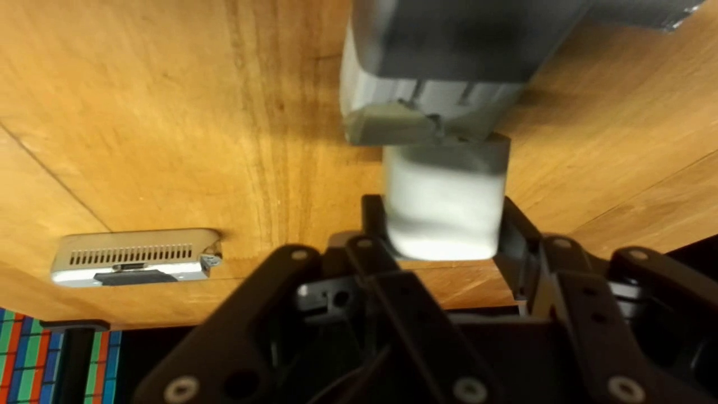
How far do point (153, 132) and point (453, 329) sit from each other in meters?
0.129

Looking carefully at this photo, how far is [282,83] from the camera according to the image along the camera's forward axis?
134 millimetres

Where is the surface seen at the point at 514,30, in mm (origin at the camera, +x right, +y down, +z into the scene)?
(32, -36, 85)

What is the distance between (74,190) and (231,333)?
0.146m

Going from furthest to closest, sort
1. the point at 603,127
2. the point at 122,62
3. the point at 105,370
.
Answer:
the point at 105,370
the point at 603,127
the point at 122,62

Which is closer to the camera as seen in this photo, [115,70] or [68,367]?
[115,70]

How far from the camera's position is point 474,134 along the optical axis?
124mm

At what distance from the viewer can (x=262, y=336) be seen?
0.091 meters

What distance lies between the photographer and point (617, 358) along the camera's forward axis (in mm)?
73

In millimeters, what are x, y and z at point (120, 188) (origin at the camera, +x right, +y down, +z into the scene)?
(-109, -7, 187)

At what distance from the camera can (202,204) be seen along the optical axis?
210mm

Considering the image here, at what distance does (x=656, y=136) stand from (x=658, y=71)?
5.3cm

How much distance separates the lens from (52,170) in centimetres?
16.9

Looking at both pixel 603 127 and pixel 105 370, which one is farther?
pixel 105 370

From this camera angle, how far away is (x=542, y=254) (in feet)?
0.390

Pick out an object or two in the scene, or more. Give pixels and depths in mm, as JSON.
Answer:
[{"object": "strip", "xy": [387, 92], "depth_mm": 100}]

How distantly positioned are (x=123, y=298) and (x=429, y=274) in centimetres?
28.4

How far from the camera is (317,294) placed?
11.3 cm
